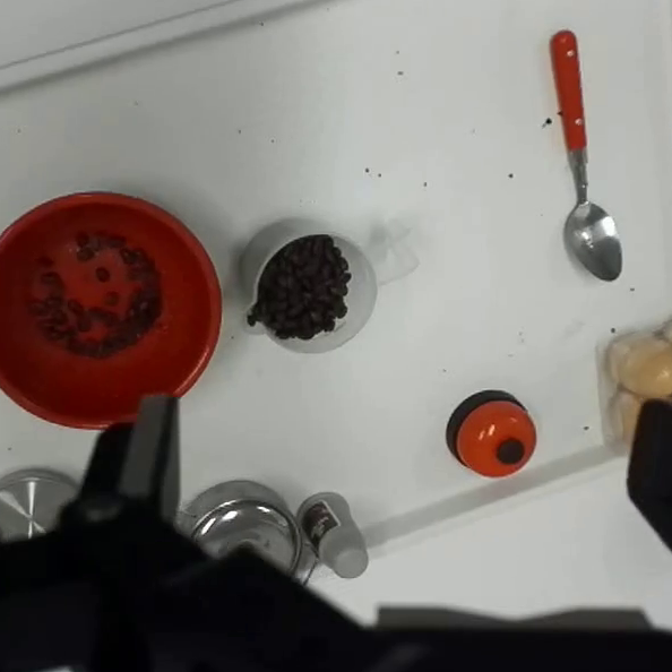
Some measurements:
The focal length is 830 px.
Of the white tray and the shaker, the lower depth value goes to the white tray.
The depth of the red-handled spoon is 63 centimetres.
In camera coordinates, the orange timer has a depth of 65 centimetres.
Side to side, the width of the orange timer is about 7 centimetres.
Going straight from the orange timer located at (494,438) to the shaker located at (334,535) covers 15 centimetres.
